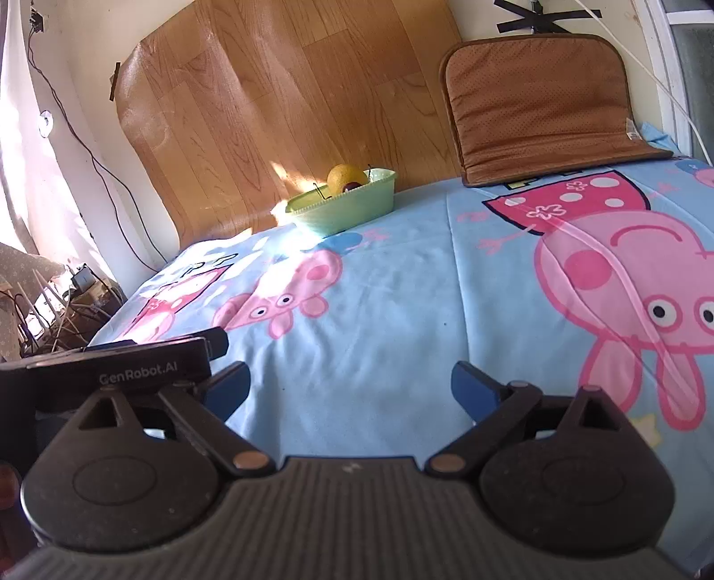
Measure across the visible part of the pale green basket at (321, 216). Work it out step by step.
Real size ≈ 15.2 cm
Edge pixels: (293, 222), (394, 187)
Size in pixels = √((394 - 293)² + (222 - 187)²) = 107 px
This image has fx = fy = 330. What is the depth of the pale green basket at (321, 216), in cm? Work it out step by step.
Distance = focal length × real size / size in pixels = 330 × 15.2 / 107 = 46.9 cm
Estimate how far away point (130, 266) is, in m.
0.78
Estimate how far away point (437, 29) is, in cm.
42.1
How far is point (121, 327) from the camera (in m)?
0.50
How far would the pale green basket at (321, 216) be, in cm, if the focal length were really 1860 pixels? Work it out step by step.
Distance = focal length × real size / size in pixels = 1860 × 15.2 / 107 = 264.2 cm
